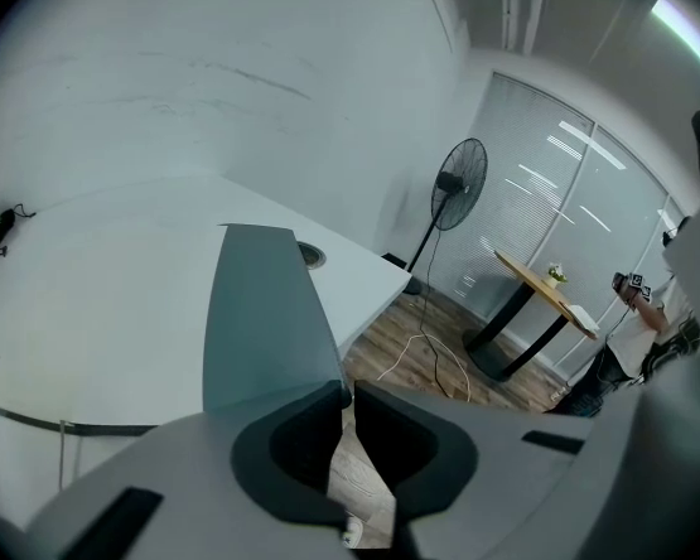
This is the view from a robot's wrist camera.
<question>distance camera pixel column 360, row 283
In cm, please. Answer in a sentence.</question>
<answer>The camera is separated from pixel column 360, row 283 by 20.6 centimeters.</answer>
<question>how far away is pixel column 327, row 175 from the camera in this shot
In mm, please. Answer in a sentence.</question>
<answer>The estimated depth of pixel column 327, row 175 from the camera is 831 millimeters.</answer>
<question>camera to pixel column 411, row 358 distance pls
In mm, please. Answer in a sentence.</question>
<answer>The estimated depth of pixel column 411, row 358 from the camera is 1141 millimeters.</answer>
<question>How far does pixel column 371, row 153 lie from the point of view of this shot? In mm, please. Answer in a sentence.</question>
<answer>The distance from the camera to pixel column 371, row 153 is 986 millimeters.</answer>
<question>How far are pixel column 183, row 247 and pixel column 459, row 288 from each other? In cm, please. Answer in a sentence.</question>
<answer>Going straight from pixel column 183, row 247 to pixel column 459, row 288 covers 223.6 centimeters.</answer>
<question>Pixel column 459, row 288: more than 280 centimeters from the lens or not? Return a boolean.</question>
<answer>False</answer>
